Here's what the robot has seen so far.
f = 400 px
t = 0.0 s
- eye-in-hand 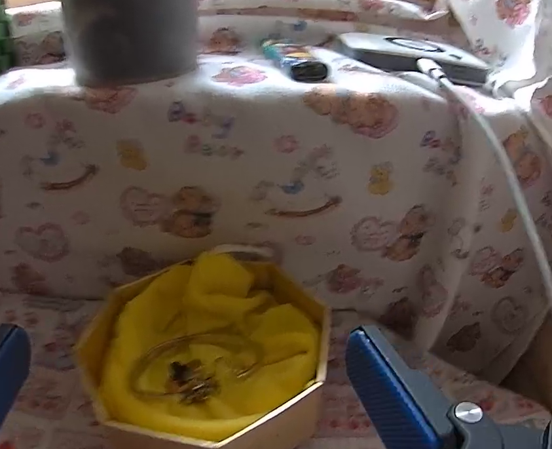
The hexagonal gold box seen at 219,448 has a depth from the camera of 5 in.
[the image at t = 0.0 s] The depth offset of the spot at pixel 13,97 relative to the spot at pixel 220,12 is -3 in.
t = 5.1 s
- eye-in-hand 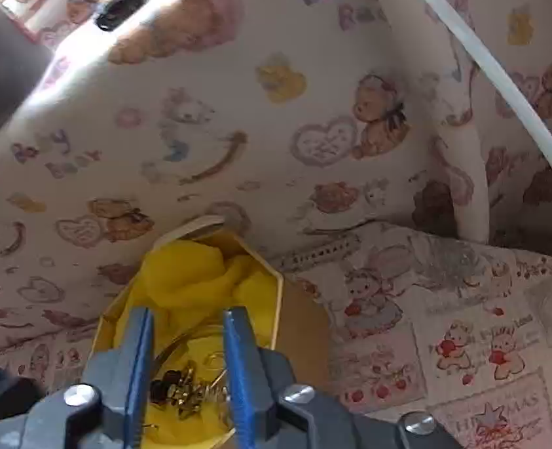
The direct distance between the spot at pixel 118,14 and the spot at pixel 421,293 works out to 7 in.
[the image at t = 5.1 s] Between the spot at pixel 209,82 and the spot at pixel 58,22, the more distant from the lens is the spot at pixel 58,22.
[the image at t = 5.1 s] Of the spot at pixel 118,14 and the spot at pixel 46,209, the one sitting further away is the spot at pixel 46,209.
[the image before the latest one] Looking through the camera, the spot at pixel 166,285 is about 9 in away.
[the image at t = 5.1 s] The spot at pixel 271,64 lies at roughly 5 in from the camera.
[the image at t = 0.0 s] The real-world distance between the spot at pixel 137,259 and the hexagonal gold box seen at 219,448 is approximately 5 in.
